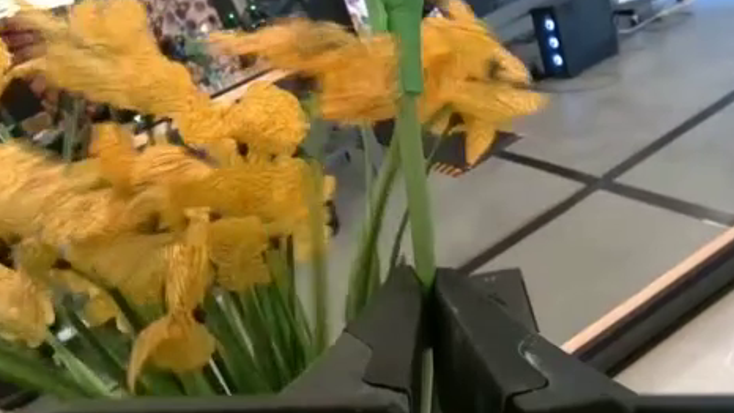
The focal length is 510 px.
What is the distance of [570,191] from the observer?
2050mm

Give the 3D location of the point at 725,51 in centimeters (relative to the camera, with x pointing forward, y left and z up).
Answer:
(263.8, -190.3, 82.3)

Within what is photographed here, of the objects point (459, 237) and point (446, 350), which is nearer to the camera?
point (446, 350)

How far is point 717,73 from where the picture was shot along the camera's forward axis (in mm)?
2441

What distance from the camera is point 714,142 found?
6.416 feet

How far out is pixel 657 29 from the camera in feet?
10.866

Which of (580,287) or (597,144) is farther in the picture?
(597,144)

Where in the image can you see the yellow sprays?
(169,153)

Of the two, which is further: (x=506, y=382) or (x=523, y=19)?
(x=523, y=19)

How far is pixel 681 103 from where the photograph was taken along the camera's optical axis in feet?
7.667

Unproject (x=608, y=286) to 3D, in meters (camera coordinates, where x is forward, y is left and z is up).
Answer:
(1.526, -0.734, -0.242)

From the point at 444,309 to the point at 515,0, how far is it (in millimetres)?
3396

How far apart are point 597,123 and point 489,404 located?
2.683 meters

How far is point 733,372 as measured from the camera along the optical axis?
0.301 m

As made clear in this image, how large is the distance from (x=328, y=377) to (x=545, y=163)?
8.003 ft

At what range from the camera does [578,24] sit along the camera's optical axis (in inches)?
119.63

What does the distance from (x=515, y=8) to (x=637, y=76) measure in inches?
32.19

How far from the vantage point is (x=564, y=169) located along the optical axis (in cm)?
221.7
